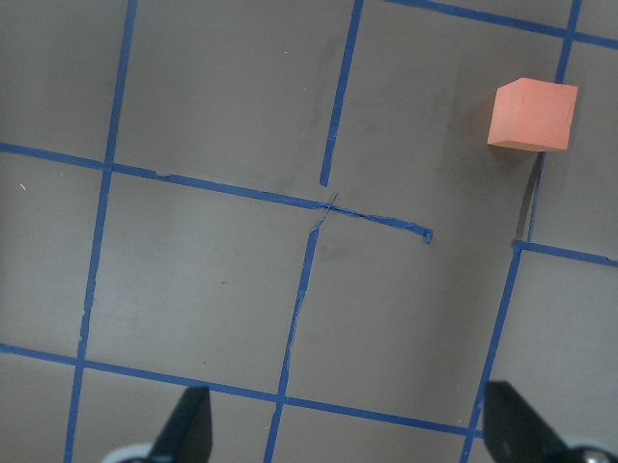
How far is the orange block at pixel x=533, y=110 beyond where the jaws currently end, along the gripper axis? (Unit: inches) 12.0 in
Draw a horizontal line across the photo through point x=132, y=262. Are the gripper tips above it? no
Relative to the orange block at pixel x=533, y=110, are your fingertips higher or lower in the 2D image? lower
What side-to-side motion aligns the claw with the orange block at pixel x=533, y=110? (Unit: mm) 207 mm right
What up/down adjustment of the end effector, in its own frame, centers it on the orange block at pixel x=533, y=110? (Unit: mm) 149 mm up
